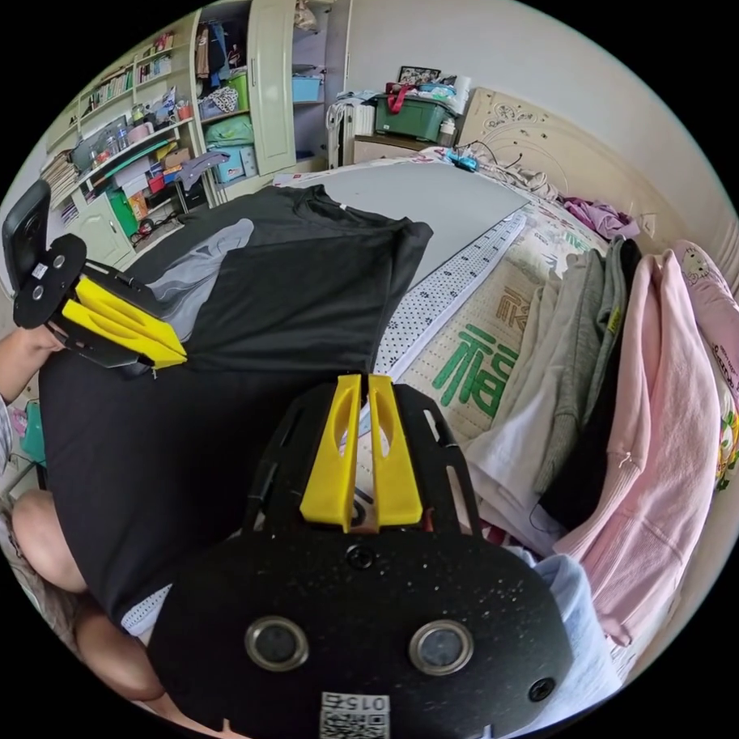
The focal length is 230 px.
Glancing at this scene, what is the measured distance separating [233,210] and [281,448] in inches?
19.44

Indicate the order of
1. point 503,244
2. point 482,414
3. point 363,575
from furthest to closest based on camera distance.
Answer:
point 503,244 → point 482,414 → point 363,575

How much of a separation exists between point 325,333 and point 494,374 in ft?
0.56

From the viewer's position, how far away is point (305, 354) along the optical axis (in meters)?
0.19

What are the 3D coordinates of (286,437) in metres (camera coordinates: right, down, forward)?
(-0.031, 0.025, 0.080)

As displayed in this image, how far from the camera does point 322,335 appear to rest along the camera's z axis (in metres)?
0.20

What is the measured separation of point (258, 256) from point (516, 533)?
39.5 cm

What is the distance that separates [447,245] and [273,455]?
36.9cm

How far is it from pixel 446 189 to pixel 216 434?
0.73 m

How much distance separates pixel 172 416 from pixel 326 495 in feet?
0.59

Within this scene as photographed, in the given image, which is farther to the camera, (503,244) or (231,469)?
(503,244)

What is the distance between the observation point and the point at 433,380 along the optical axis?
0.20m

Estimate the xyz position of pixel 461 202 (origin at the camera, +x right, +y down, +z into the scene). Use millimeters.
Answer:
(230, -412, 455)

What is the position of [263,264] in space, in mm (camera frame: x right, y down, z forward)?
(-131, -132, 251)

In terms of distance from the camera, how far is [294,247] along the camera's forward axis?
0.27 m

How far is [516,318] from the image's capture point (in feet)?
0.85

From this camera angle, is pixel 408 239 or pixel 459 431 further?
pixel 408 239

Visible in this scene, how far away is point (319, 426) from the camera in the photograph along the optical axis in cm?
8.4

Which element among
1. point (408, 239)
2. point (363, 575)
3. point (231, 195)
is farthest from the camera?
point (231, 195)

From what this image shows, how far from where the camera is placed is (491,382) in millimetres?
210

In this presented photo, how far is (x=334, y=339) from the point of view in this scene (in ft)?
0.66

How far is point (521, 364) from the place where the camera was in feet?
0.71

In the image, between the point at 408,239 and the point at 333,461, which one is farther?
the point at 408,239
